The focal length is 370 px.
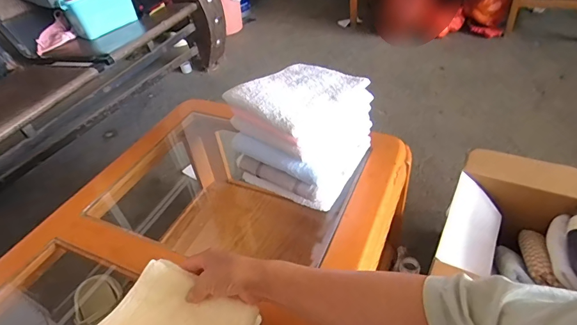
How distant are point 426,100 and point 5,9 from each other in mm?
1659

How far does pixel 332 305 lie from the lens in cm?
37.4

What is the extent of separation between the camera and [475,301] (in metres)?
0.306

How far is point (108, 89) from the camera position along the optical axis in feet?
4.408

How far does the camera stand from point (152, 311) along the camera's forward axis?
460 mm

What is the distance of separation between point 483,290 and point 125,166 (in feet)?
2.248

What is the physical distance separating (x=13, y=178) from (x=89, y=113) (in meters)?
0.318

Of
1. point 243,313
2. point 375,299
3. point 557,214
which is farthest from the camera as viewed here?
point 557,214

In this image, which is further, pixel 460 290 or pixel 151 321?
pixel 151 321

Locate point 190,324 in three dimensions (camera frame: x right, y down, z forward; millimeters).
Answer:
(-120, 199, 453)

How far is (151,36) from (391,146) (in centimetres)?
106.7

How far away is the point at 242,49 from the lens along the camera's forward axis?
2.020m

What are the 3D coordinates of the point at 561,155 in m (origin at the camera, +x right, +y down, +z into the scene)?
(0.865, -0.021, 1.161)

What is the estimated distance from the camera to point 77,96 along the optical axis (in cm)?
125.9

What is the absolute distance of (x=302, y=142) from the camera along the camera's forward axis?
1.759 ft

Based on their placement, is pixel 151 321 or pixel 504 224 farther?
pixel 504 224

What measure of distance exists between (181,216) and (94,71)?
56.5cm

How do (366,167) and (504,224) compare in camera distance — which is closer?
(366,167)

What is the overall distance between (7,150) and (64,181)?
290 millimetres

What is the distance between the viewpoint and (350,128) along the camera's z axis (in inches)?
24.52

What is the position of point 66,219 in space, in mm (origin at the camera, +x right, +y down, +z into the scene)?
(-400, 102, 661)

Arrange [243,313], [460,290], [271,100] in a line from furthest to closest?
1. [271,100]
2. [243,313]
3. [460,290]

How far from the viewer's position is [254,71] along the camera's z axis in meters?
2.023
